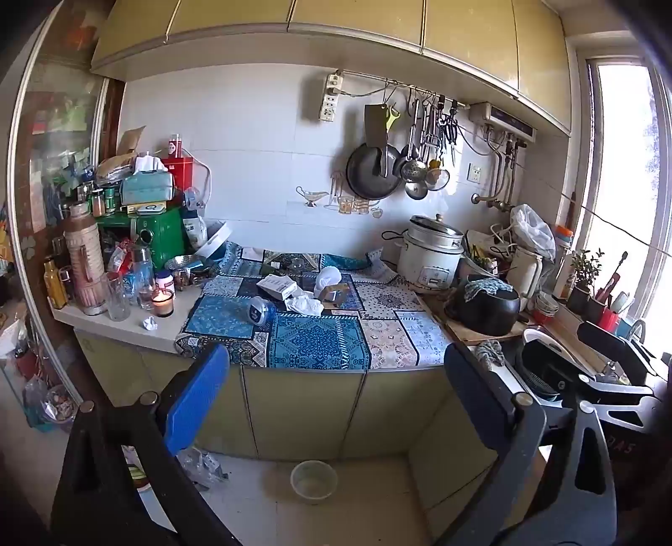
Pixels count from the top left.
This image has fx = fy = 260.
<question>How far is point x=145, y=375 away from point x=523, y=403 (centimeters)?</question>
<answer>Roughly 87.7 centimetres.</answer>
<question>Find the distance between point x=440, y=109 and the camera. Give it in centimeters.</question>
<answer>Roughly 80.6 centimetres.</answer>
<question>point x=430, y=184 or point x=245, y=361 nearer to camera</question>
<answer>Point x=245, y=361.</answer>
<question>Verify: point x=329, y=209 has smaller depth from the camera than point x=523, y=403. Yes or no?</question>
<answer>No.</answer>
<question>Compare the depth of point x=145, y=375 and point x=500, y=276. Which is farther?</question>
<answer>Point x=500, y=276.</answer>
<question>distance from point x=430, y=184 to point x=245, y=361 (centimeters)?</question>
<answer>Roughly 90.6 centimetres.</answer>
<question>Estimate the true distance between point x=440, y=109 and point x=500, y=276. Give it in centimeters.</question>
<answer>Roughly 73.3 centimetres.</answer>
